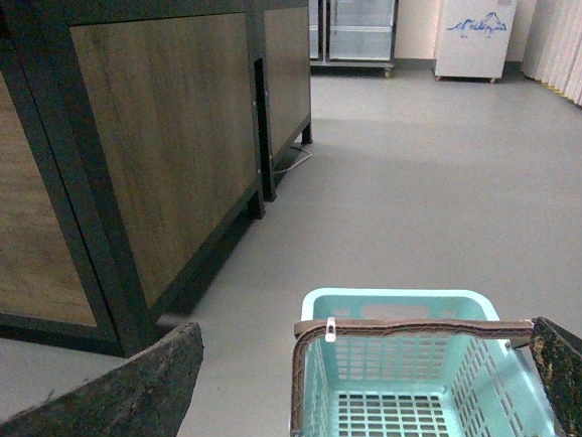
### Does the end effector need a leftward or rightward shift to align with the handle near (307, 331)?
Left

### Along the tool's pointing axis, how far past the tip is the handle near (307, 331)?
0.227 meters

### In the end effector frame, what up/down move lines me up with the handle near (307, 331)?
0.204 meters down

